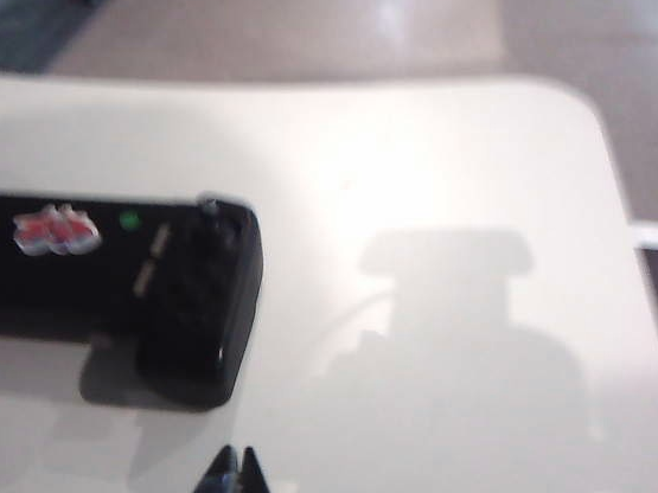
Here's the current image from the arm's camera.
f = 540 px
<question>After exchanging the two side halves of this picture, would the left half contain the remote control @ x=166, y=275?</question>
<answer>no</answer>
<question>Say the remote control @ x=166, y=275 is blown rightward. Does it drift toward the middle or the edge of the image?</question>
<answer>the middle</answer>
